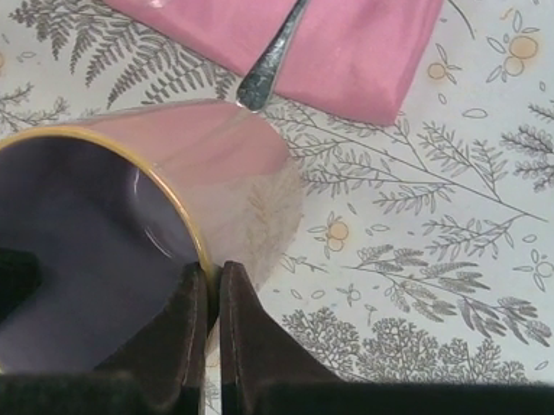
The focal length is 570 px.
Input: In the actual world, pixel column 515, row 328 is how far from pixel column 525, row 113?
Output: About 11.2cm
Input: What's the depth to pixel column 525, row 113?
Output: About 29.8cm
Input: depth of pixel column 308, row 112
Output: About 31.0cm
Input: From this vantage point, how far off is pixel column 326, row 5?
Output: About 29.7cm
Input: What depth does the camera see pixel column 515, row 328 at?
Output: About 31.1cm
